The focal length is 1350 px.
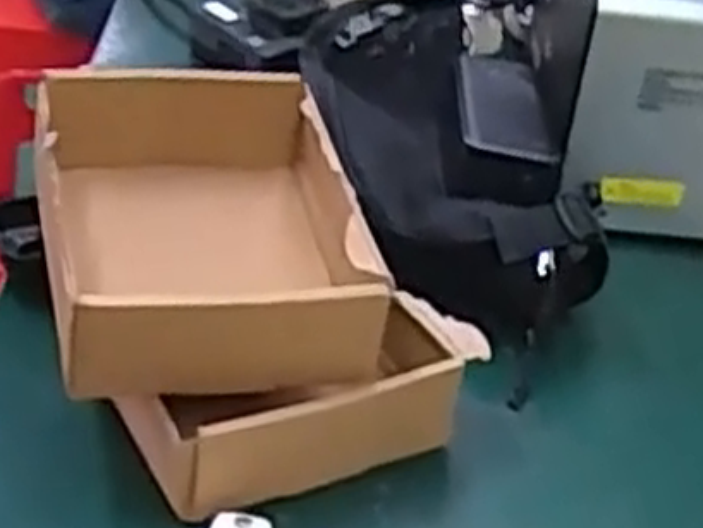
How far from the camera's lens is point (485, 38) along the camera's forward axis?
0.921 metres

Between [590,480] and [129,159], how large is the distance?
0.918 ft

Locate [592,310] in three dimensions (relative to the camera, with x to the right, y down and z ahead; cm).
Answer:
(13.1, 2.5, 73.2)

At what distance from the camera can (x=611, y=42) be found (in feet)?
2.336

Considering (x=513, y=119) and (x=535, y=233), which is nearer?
(x=535, y=233)

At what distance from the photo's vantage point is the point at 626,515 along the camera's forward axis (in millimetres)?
605

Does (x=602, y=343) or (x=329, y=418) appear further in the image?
(x=602, y=343)

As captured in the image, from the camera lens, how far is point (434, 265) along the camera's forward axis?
2.247 feet

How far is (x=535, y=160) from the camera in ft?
2.378

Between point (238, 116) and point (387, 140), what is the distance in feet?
0.398

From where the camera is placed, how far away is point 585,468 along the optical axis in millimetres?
630

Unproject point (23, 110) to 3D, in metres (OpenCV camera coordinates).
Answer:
(-0.368, -0.171, 1.523)

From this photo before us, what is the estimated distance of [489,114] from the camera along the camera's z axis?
77.1cm

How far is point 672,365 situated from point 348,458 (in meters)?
0.205

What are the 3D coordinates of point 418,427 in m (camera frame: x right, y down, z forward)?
(0.030, 0.073, 0.600)

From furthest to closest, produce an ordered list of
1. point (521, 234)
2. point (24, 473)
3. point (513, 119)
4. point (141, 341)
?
point (513, 119) > point (521, 234) > point (24, 473) > point (141, 341)

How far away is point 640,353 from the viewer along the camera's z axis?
2.343 feet

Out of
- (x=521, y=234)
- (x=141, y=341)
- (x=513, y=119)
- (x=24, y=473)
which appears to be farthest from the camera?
(x=513, y=119)

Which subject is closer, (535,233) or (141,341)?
(141,341)

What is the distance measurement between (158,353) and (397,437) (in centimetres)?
12.1

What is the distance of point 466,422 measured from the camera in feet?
2.081

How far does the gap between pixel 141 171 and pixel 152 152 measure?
2.3 centimetres

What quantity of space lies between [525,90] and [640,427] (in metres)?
0.225
